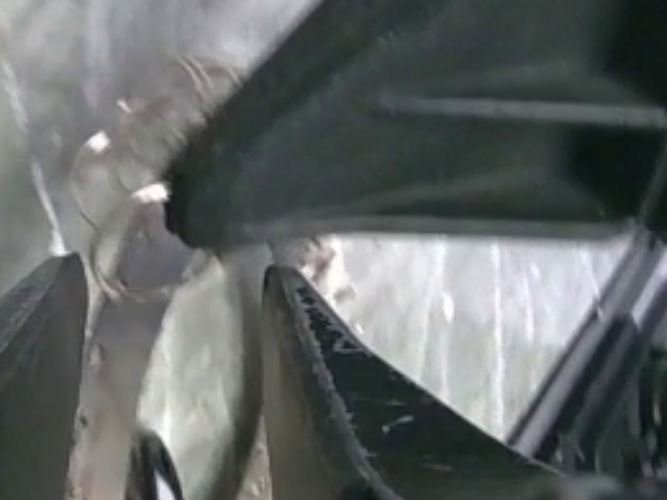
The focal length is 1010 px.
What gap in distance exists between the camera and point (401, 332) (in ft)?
1.169

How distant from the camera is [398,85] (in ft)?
0.505

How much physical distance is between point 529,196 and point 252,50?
129mm

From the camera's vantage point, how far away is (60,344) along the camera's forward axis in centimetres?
12.9

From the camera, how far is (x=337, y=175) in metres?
0.161

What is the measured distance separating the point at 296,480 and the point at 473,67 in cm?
8.2

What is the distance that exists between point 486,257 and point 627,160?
24.5 centimetres

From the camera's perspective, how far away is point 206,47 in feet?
0.867

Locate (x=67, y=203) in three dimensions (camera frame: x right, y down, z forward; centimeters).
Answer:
(-6.0, -1.0, 22.2)

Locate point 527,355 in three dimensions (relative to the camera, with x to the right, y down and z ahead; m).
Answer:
(0.082, 0.045, 0.454)

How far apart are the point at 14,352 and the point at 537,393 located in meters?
0.384

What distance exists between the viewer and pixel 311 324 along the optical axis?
118 millimetres

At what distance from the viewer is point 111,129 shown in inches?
9.21

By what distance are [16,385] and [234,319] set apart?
174mm

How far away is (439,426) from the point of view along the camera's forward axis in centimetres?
9.1

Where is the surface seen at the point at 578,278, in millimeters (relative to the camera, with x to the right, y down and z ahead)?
(119, 13, 515)

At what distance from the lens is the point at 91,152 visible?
228mm
